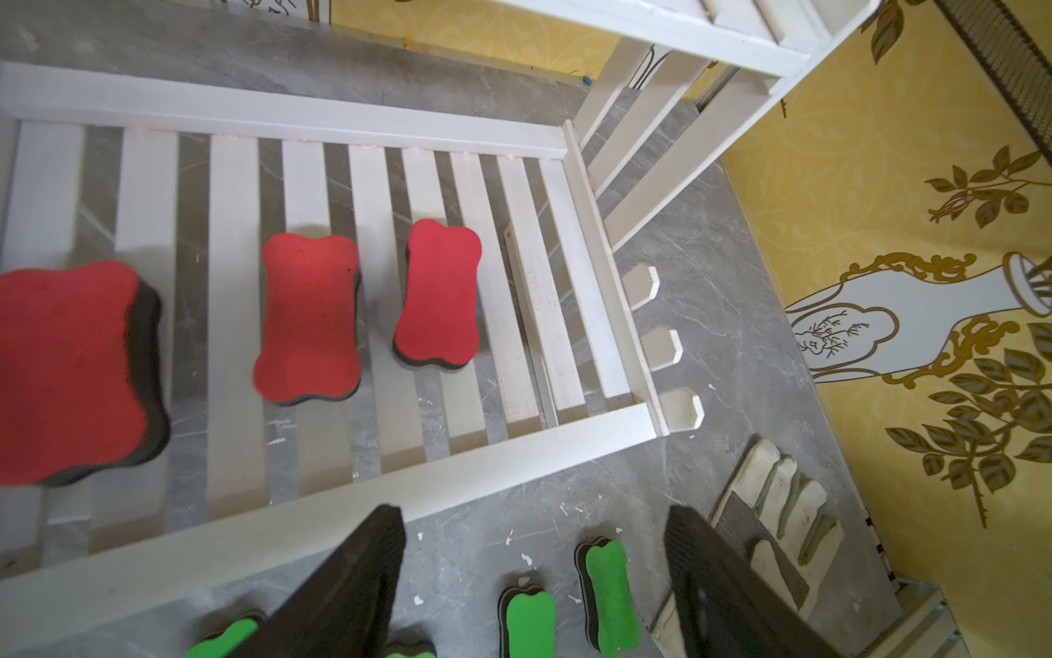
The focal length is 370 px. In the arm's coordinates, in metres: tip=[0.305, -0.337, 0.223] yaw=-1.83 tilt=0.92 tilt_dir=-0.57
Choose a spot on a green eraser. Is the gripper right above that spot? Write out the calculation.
Green eraser: pixel (600, 558)
Going straight down, the gripper lands at: (463, 507)
Gap right in the picture ≈ 0.143 m
Gap up in the picture ≈ -0.046 m
Picture right, in the arm's axes = (cos(yaw), sin(yaw)) = (cos(-1.83), sin(-1.83)) = (-0.256, -0.967)
Picture up, in the arm's axes = (-sin(yaw), cos(yaw)) = (0.967, -0.256)
Move = gap right × picture right + gap up × picture up = 0.143 × (-0.256, -0.967) + (-0.046) × (0.967, -0.256) = (-0.081, -0.127) m
Target = tip + move = (0.305, -0.337) + (-0.081, -0.127) = (0.224, -0.464) m
Length of the move = √((-0.081)² + (-0.127)²) = 0.151 m
Lined up (within 0.02 m)? 0.151 ≥ 0.02, so no
